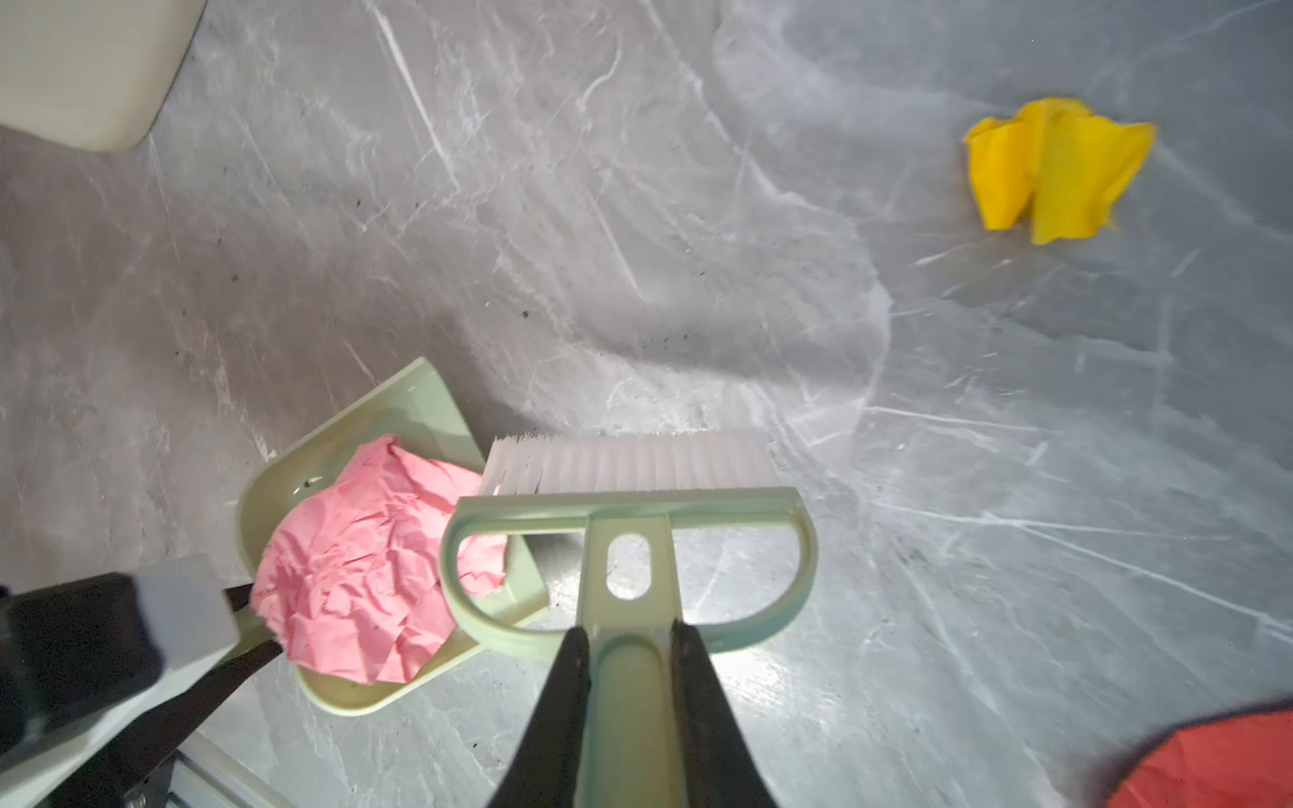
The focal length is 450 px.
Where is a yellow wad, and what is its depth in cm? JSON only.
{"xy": [1056, 167], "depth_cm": 16.9}
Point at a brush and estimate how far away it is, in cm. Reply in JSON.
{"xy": [630, 503], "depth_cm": 12.2}
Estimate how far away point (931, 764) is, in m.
0.193
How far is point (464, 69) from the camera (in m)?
0.262
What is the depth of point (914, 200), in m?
0.197
